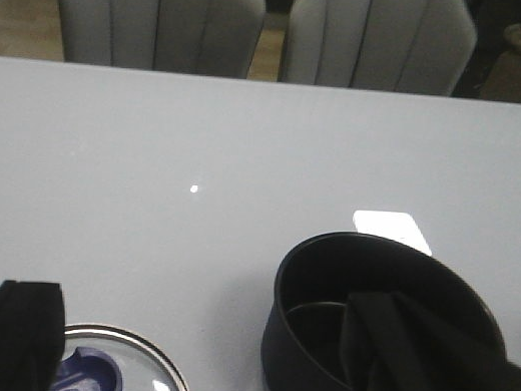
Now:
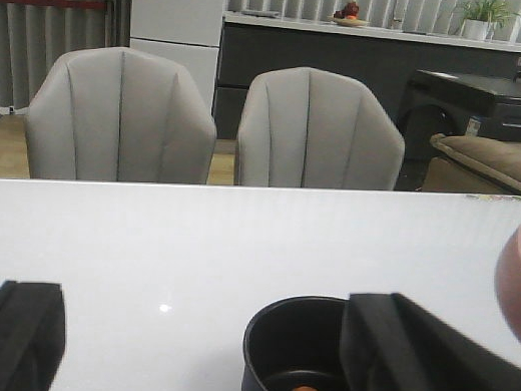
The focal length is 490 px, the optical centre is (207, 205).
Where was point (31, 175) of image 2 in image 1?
[64, 49]
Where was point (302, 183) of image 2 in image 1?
[353, 75]
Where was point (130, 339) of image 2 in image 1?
[158, 254]
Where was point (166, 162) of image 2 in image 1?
[207, 44]
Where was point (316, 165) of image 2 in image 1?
[372, 55]
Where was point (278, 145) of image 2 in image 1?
[332, 30]
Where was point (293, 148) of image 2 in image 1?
[349, 34]
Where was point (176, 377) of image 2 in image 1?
[203, 298]
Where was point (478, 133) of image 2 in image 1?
out of view
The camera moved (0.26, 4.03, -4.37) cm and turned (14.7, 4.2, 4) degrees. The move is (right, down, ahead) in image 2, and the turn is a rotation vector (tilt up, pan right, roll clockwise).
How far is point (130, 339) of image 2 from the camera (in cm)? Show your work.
Match in image 1: (158, 254)
Lens distortion: small
Without the rotation = (158, 254) rotated by (-14.7, -4.2, -4) degrees = (125, 393)
Disparity in y = 393 - 339 = 54 px
Pixels from centre = 393 - 205 = 188 px
Depth = (focal length * move down - pixels from centre * move ahead) / disparity = (490 * 4.03 - 188 * (-4.37)) / 54 = (1974.7 - (-821.56)) / 54 = 2796.26 / 54 = 51.8 cm
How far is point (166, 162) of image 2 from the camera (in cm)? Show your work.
Match in image 1: (207, 44)
Lens distortion: small
Without the rotation = (207, 44) rotated by (-14.7, -4.2, -4) degrees = (165, 176)
Disparity in y = 176 - 162 = 14 px
Pixels from centre = 176 - 205 = -29 px
Depth = (focal length * move down - pixels from centre * move ahead) / disparity = (490 * 4.03 - (-29) * (-4.37)) / 14 = (1974.7 - 126.73) / 14 = 1847.97 / 14 = 132.0 cm
